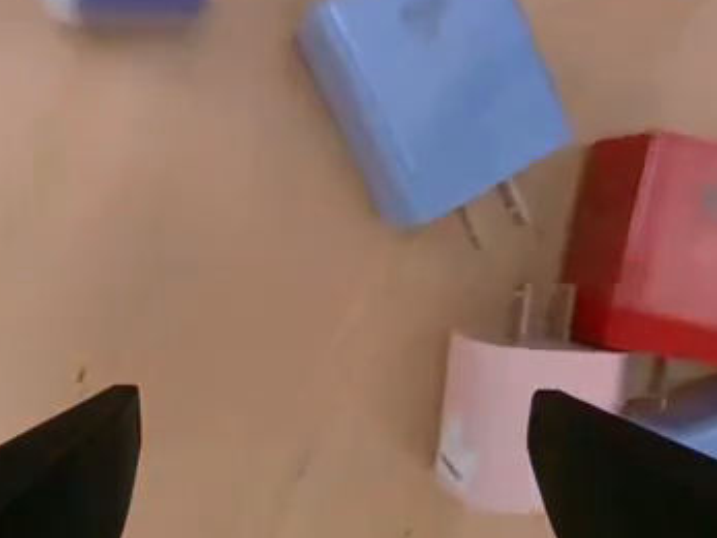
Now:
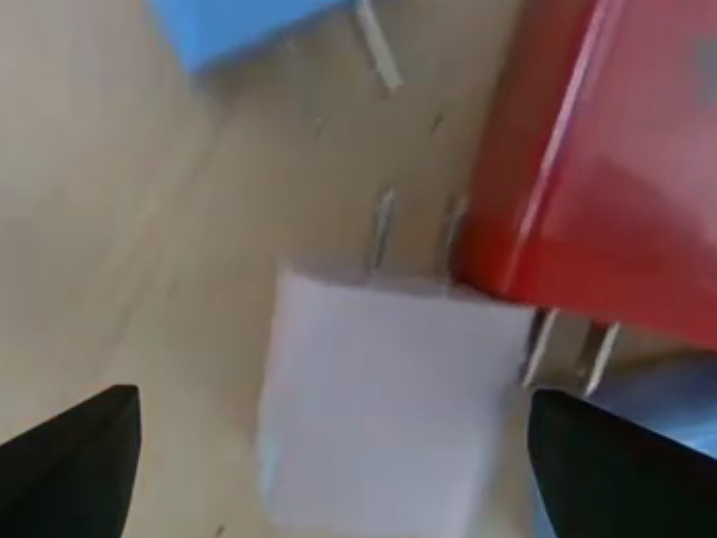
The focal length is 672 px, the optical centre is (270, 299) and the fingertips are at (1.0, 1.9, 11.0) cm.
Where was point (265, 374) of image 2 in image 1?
[437, 412]
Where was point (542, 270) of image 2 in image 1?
[626, 328]
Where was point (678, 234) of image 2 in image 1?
[708, 301]
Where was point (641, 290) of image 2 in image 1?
[690, 337]
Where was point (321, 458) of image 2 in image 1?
[507, 462]
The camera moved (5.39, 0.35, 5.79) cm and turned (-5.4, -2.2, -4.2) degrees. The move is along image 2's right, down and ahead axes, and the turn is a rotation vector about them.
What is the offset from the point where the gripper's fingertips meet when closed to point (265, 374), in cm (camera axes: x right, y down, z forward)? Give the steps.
Match in image 1: (437, 412)
Lens distortion: small
Corrected for the turn = (437, 412) rotated by (5.4, 2.2, 4.2) degrees = (456, 361)
Disparity in x = 456 − 265 = 191 px
Pixels from centre = 456 − 270 = 186 px
Depth = (focal length × move right − pixels from centre × move ahead) / disparity = (672 × 5.39 − 186 × 5.79) / 191 = (3622.08 − 1076.94) / 191 = 2545.14 / 191 = 13.3 cm
Right of the camera = (x − centre x) × depth / focal length = (265 − 270) × 13.3 / 672 = -0.1 cm
Down from the camera = (y − centre y) × depth / focal length = (374 − 299) × 13.3 / 672 = 1.5 cm
From the fingertips = (right, down, depth) − fingertips = (-0.1, 1.5, 13.3) − (1.0, 1.9, 11.0) = (-1.1, -0.4, 2.3) cm
Is that point where the fingertips would close? no
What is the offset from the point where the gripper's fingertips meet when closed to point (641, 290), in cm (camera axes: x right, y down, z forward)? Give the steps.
Match in image 1: (690, 337)
Lens distortion: small
Corrected for the turn = (690, 337) rotated by (5.4, 2.2, 4.2) degrees = (724, 306)
Disparity in x = 724 − 641 = 83 px
Pixels from centre = 724 − 270 = 454 px
Depth = (focal length × move right − pixels from centre × move ahead) / disparity = (672 × 5.39 − 454 × 5.79) / 83 = (3622.08 − 2628.66) / 83 = 993.42 / 83 = 12.0 cm
Right of the camera = (x − centre x) × depth / focal length = (641 − 270) × 12.0 / 672 = 6.6 cm
Down from the camera = (y − centre y) × depth / focal length = (290 − 299) × 12.0 / 672 = -0.2 cm
From the fingertips = (right, down, depth) − fingertips = (6.6, -0.2, 12.0) − (1.0, 1.9, 11.0) = (5.6, -2.1, 1.0) cm
Is that point where the fingertips would close? no
